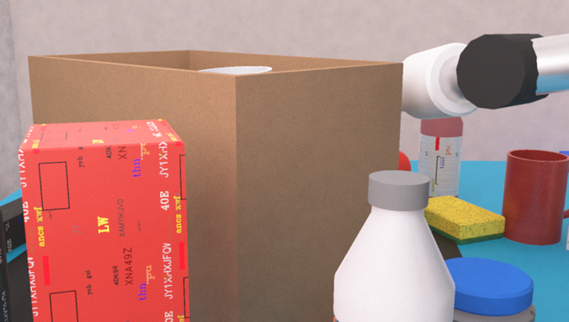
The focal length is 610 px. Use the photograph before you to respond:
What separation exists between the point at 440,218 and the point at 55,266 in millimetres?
555

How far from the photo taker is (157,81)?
0.457m

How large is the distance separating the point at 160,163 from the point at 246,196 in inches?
5.47

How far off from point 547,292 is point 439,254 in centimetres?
35.5

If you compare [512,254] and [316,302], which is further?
[512,254]

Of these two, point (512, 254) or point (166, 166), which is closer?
point (166, 166)

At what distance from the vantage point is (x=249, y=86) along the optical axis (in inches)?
16.05

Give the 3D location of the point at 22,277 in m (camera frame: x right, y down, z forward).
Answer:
(-0.265, 0.118, 0.620)

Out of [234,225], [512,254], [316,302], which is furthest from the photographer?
[512,254]

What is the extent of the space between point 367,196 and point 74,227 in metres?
0.300

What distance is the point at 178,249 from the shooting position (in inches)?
11.87

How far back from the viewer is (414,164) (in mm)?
1137

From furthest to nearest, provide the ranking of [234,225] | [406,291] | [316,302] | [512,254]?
[512,254] > [316,302] > [234,225] > [406,291]

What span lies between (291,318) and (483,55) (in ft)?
0.841

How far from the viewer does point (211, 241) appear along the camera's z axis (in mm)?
443

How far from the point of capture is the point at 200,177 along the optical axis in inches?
17.30

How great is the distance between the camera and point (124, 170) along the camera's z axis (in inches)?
11.22

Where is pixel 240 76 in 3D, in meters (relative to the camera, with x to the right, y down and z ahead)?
(-0.029, -0.055, 0.401)

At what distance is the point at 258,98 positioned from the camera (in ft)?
1.365

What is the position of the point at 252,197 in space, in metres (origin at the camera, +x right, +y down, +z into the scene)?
(-0.022, 0.026, 0.427)

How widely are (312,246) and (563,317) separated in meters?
0.248

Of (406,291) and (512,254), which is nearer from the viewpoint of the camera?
(406,291)

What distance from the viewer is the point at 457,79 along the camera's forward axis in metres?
0.502
